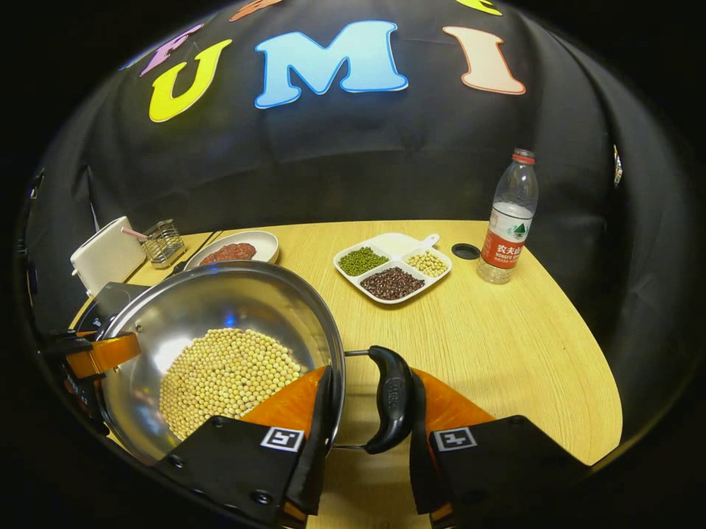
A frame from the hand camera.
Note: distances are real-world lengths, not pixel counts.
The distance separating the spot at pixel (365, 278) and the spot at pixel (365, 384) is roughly 0.178 metres.
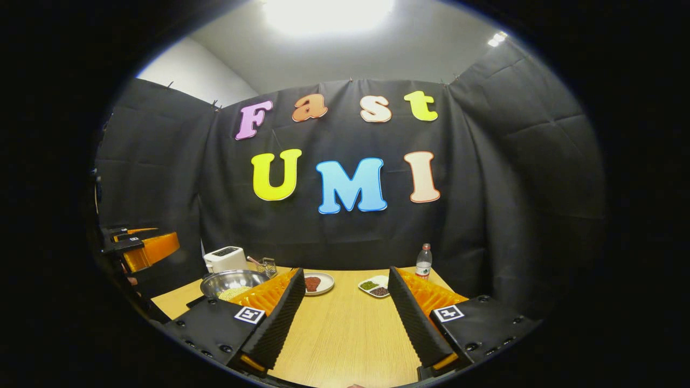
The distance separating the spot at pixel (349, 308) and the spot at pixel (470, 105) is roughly 0.790 metres.
